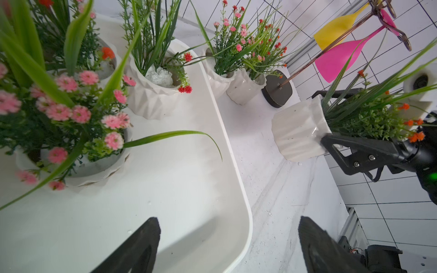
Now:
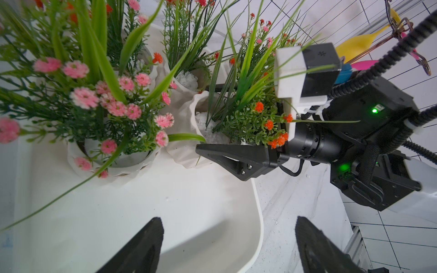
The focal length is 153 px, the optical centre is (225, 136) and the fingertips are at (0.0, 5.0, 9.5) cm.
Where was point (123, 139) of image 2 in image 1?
[77, 145]
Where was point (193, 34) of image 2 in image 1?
[155, 25]
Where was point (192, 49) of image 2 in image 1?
[156, 41]
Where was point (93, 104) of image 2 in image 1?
[13, 109]
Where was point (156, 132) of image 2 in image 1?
[106, 134]
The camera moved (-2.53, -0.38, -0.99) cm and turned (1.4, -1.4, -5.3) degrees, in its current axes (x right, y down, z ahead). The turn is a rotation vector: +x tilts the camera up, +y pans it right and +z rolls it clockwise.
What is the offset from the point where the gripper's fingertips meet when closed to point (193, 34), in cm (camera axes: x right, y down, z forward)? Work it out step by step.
Same point in image 1: (155, 25)
Lens distortion: small
Corrected for the turn = (155, 25) rotated by (-1.4, 1.4, 5.3) degrees = (171, 26)
Disparity in x = 171 - 193 = -22 px
Pixels from centre = 171 - 225 = -54 px
Depth = (focal length · move right - pixels from centre · move ahead) / disparity = (153 · (-2.53) - (-54) · (-0.99)) / (-22) = (-387.09 - 53.46) / (-22) = -440.55 / (-22) = 20.0 cm
Right of the camera ≈ -4.2 cm
Down from the camera ≈ -12.6 cm
Offset = (right, down, depth) - fingertips = (-4.2, -12.6, 20.0) - (0.0, 5.0, 9.5) = (-4.2, -17.6, 10.5) cm
If I closed now, would that point be between the fingertips? no
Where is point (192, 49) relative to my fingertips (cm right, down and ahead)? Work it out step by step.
Same point in image 1: (156, 41)
Lens distortion: small
Corrected for the turn = (156, 41) rotated by (-1.4, 1.4, 5.3) degrees = (170, 41)
Disparity in x = 170 - 192 = -22 px
Pixels from centre = 170 - 225 = -55 px
Depth = (focal length · move right - pixels from centre · move ahead) / disparity = (153 · (-2.53) - (-55) · (-0.99)) / (-22) = (-387.09 - 54.45) / (-22) = -441.54 / (-22) = 20.1 cm
Right of the camera ≈ -4.3 cm
Down from the camera ≈ -10.8 cm
Offset = (right, down, depth) - fingertips = (-4.3, -10.8, 20.1) - (0.0, 5.0, 9.5) = (-4.3, -15.8, 10.6) cm
If I closed now, would that point be between the fingertips? no
